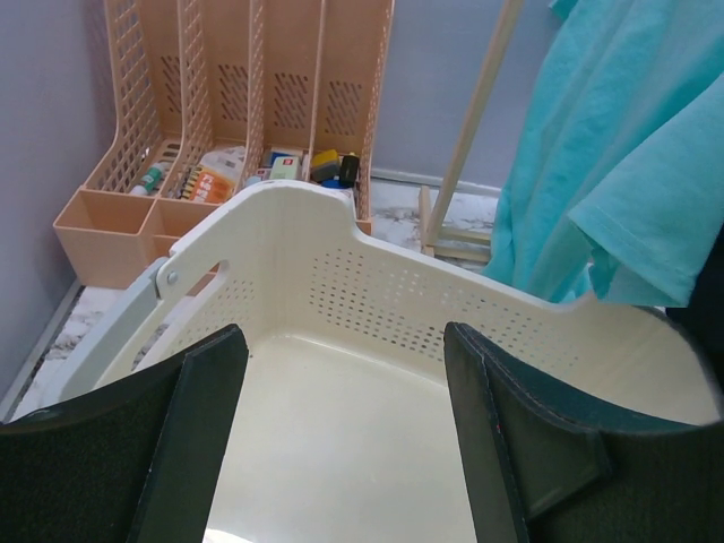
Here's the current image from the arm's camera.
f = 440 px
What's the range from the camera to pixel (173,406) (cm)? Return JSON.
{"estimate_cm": 9.1}
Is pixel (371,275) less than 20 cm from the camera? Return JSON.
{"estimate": false}
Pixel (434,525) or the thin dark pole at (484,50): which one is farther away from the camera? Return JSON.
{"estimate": null}
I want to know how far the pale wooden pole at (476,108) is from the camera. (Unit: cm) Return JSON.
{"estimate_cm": 45.9}
